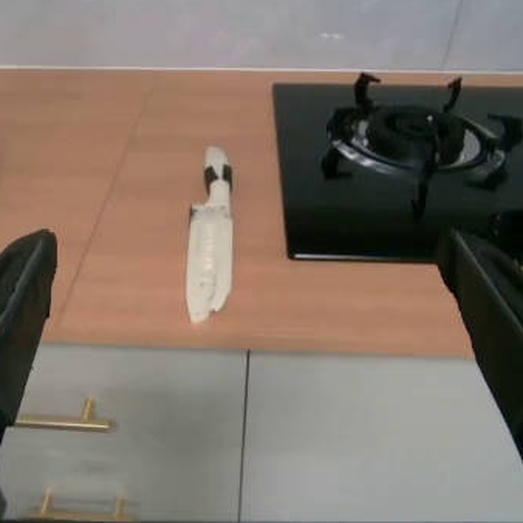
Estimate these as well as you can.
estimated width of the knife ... 3.8 cm
